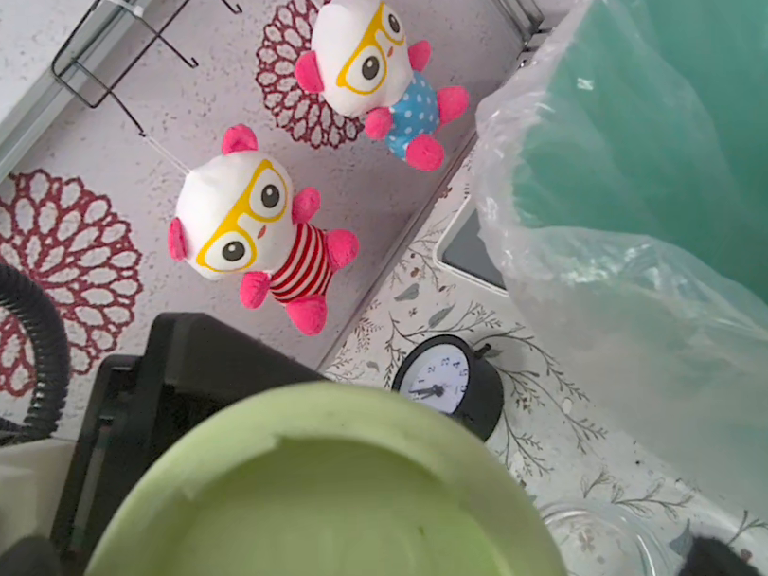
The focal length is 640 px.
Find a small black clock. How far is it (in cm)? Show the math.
Location: (450, 380)
Edge pixels: (410, 352), (502, 403)
Apparent size = sqrt((502 - 410)**2 + (403 - 352)**2) = 105 px
Real size ~ 8.7 cm
Distance from the camera = focal length * real size / apparent size = 640 * 8.7 / 105 = 53.0 cm
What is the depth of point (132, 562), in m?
0.09
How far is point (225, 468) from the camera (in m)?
0.09
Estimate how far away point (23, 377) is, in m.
0.63
